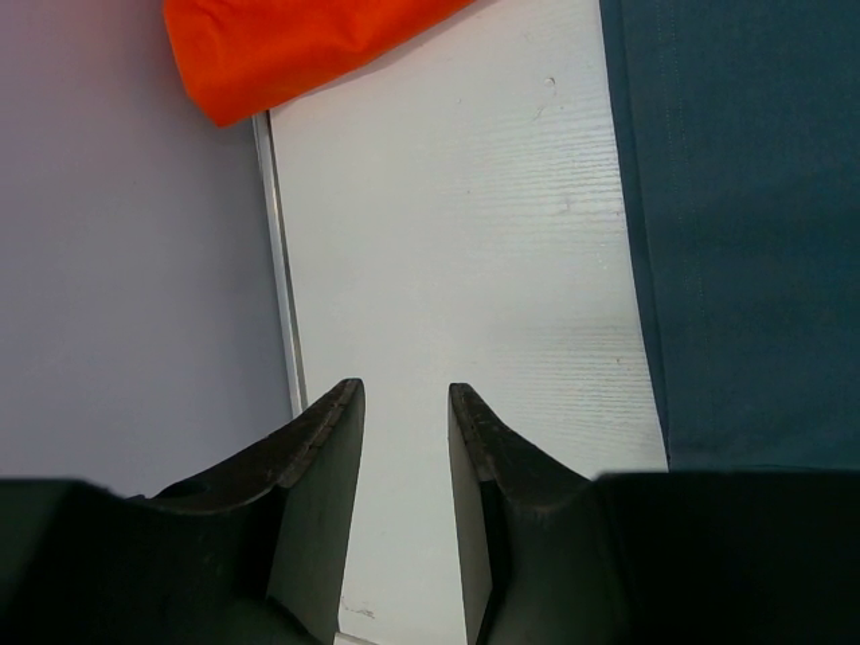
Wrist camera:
Question: Compute the distance from the fingertips to the cloth seen at (735, 93). Answer in centimeters.
Answer: Approximately 21.2 centimeters

